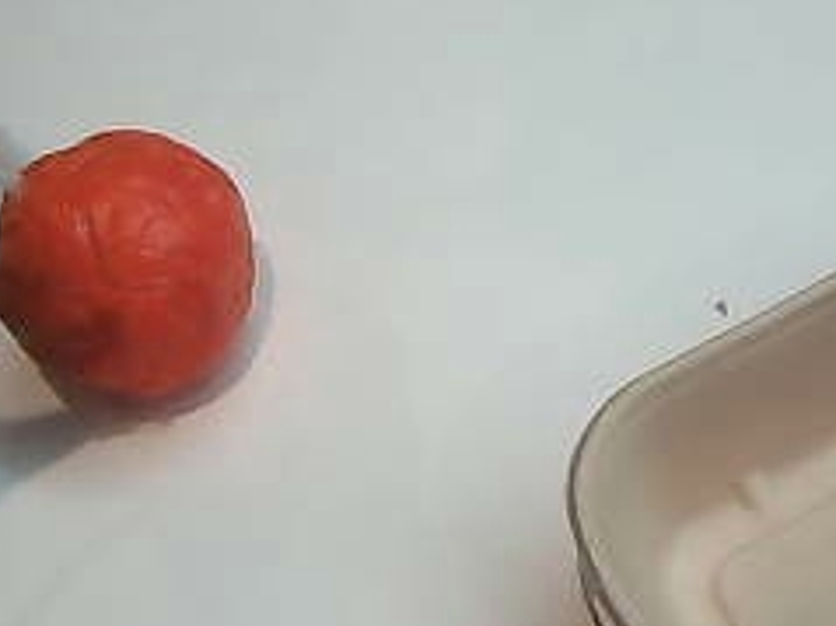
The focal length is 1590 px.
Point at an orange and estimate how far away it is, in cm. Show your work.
Position in the image: (124, 239)
Endpoints: (108, 393), (141, 129)
Size in pixels = √((141 - 108)² + (393 - 129)²) = 266 px
True size ≈ 7.5 cm
Distance = focal length × true size / size in pixels = 1590 × 7.5 / 266 = 44.8 cm
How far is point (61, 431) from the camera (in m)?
0.47
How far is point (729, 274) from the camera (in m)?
0.47
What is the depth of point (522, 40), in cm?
54.6
